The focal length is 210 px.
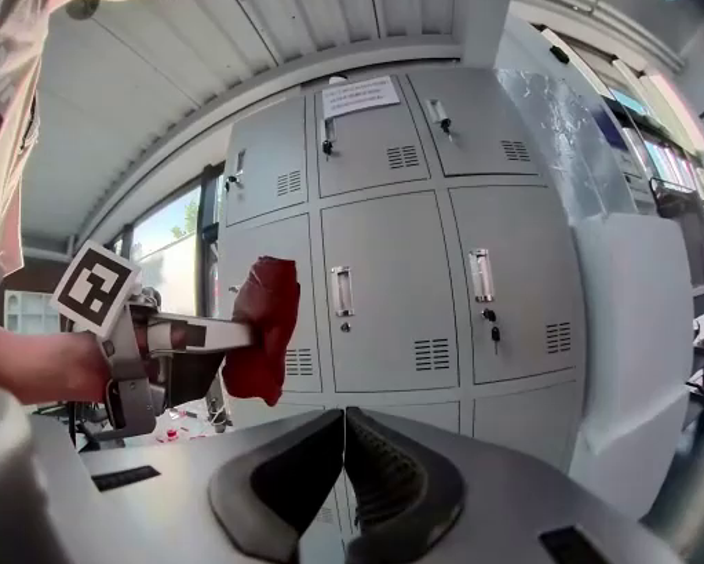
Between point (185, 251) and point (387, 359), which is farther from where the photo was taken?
point (185, 251)

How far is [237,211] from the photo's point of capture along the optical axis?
0.527m

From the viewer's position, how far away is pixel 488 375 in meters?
0.352

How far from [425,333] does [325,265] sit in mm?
250

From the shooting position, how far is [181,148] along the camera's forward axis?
50.95 inches

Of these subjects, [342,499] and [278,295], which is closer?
[278,295]

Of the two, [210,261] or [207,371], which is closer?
[207,371]

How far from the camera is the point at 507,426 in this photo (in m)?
0.322

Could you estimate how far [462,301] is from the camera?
386 mm

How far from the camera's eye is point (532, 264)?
364 millimetres

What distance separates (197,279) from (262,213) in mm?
1241

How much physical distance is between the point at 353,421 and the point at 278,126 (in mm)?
743

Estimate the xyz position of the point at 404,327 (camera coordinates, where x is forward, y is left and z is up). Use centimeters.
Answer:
(40.2, -10.5, -8.9)

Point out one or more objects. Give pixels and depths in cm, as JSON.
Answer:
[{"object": "handle", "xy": [480, 276], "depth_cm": 38.5}, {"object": "slotted vent", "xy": [433, 355], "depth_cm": 38.2}]

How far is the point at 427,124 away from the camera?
45.4 cm

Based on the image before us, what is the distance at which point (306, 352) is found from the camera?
434 mm

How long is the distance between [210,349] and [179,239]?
2050mm

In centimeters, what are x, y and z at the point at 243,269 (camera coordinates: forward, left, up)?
(49.5, 27.6, 3.6)
